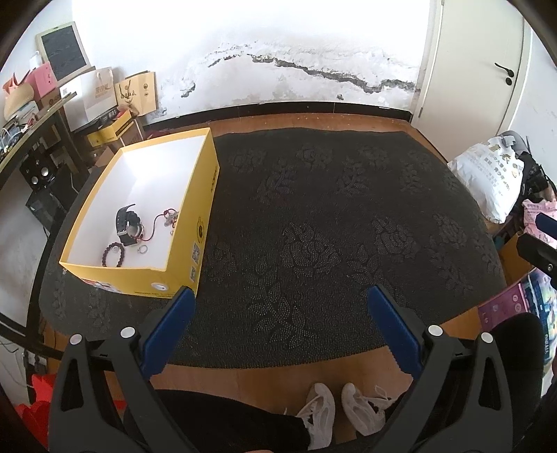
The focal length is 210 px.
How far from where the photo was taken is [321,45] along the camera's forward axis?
3.713ft

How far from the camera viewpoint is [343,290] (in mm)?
296

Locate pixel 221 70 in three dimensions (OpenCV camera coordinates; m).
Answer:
(-0.424, -1.143, 1.233)

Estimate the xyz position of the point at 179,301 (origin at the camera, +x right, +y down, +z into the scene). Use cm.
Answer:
(-4.8, 3.6, 9.0)

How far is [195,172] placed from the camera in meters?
0.300

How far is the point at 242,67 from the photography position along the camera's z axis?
1237 millimetres

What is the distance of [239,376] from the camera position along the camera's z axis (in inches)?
23.31

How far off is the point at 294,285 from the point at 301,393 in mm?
532

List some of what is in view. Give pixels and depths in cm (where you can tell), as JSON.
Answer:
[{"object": "dark bead bracelet", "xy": [114, 252]}, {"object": "black watch", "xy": [127, 221], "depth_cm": 32.3}, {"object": "yellow box", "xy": [205, 209], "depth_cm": 35.4}, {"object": "small ring", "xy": [143, 248]}, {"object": "red string bracelet", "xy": [173, 216]}, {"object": "dark patterned cloth", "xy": [331, 227], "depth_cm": 36.4}]

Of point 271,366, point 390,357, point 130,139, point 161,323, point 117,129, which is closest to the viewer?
point 161,323

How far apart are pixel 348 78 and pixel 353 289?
5.640 feet

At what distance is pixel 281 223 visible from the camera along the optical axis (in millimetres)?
370

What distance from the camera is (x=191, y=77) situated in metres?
1.227

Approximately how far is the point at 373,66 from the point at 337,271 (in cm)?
178.6

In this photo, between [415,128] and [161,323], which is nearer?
[161,323]

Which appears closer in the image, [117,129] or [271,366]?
[271,366]

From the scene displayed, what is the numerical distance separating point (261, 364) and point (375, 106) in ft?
6.558

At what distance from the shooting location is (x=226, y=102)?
57.16 inches
